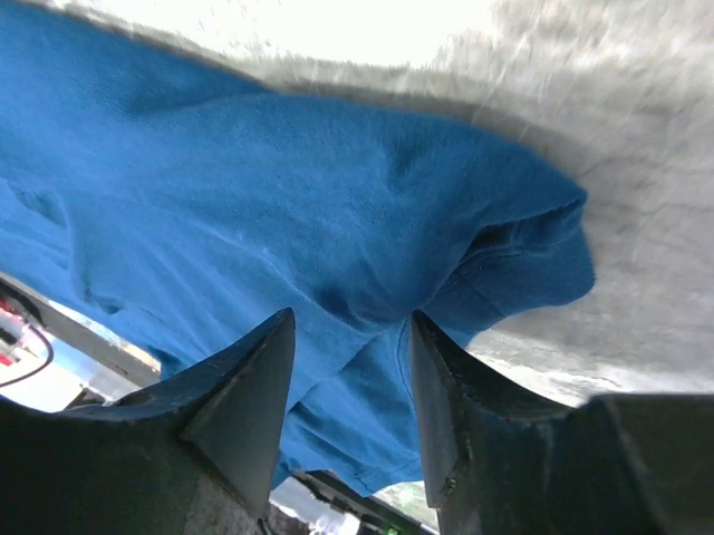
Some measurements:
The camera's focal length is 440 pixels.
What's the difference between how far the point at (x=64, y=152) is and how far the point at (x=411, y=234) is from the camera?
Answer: 5.0 centimeters
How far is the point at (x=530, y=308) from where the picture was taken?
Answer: 12.4 centimeters
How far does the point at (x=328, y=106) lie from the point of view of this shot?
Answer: 10.5 centimeters
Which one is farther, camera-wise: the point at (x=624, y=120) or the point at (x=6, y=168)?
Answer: The point at (x=6, y=168)
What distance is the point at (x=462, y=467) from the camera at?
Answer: 6.5 centimeters
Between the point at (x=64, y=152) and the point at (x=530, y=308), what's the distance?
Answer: 17.9 centimeters
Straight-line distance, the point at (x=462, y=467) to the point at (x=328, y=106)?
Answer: 8.3 centimeters
